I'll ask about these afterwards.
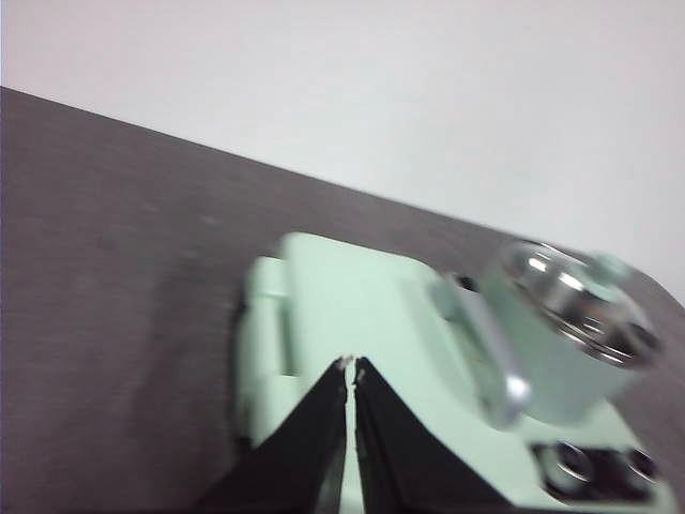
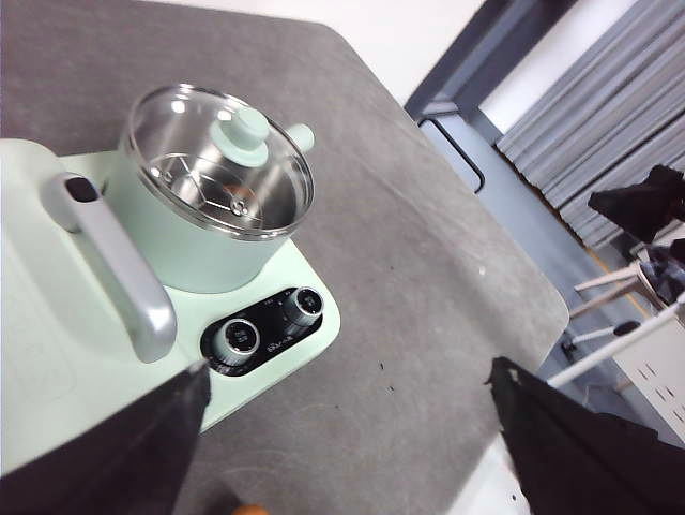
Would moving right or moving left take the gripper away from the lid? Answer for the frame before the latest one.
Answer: left
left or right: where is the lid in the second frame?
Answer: left
